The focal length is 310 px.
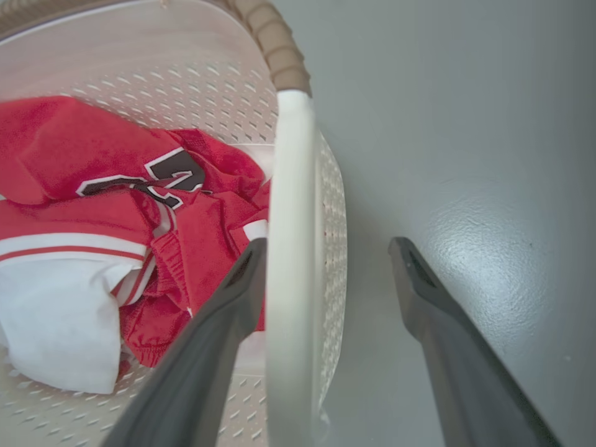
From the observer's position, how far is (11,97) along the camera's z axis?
0.184 m

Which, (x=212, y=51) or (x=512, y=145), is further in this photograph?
(x=512, y=145)

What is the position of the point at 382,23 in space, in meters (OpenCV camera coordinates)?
(0.064, -0.152, 0.224)

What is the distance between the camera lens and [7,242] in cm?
19.8

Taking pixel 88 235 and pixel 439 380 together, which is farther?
pixel 88 235

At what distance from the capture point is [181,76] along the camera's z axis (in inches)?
6.24

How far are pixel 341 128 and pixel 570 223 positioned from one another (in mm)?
171

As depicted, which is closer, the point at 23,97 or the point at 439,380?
the point at 439,380

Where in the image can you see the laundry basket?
(290, 248)

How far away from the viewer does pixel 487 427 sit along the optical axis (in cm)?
5.3

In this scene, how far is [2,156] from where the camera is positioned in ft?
0.640

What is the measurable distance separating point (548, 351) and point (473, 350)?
0.628 feet

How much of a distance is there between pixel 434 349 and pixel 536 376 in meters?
0.192

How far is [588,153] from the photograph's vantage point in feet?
0.601

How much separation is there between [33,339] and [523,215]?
346 mm

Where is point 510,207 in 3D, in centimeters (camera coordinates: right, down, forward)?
(14.7, -1.1, 19.9)

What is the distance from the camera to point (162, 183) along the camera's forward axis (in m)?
0.221

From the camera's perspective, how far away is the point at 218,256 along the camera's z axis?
0.207 metres
